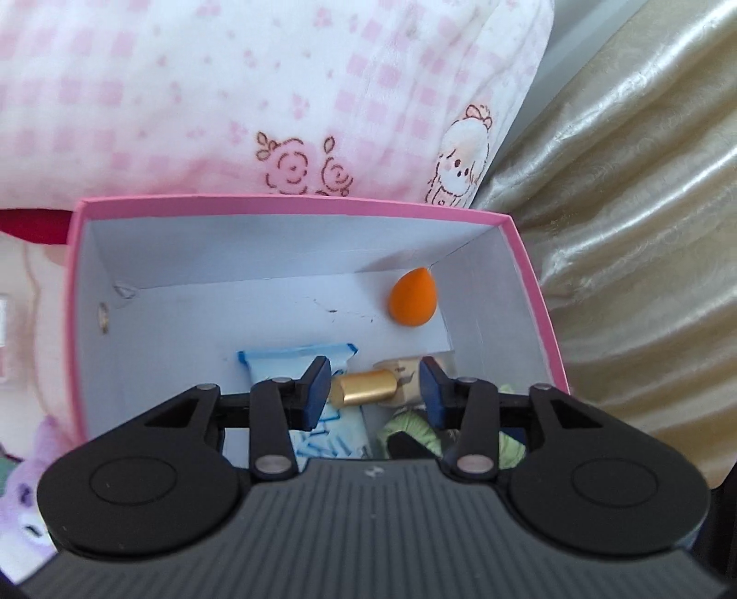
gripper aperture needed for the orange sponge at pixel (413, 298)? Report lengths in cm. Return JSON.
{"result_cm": 4}
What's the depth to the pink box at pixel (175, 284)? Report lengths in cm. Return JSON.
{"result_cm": 21}
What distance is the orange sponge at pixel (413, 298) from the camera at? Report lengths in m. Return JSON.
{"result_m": 0.27}
